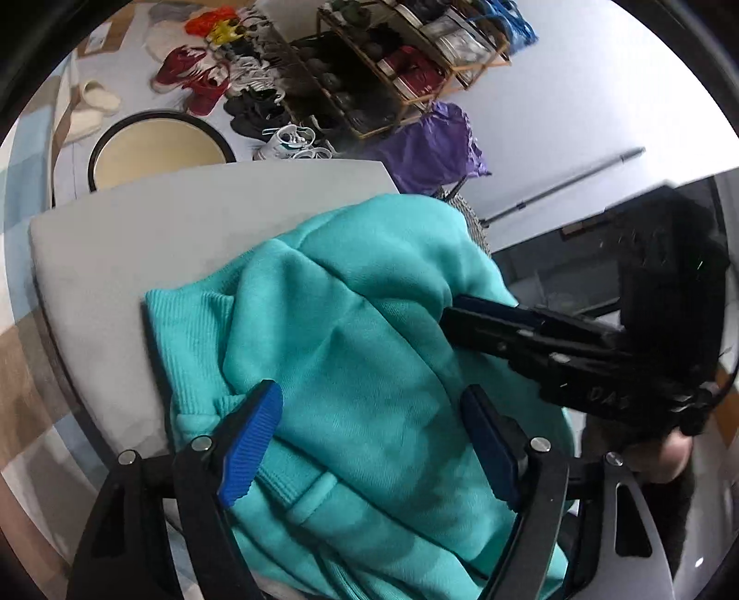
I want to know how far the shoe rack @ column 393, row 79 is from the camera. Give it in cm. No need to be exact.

74 cm.

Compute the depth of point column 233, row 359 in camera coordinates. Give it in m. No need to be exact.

Depth: 0.10 m.

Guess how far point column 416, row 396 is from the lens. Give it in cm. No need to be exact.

Somewhere near 11 cm.

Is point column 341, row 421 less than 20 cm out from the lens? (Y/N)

Y

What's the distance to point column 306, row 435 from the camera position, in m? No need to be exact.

It's roughly 0.10 m from the lens.

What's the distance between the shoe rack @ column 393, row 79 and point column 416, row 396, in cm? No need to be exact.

It comes to 107 cm.

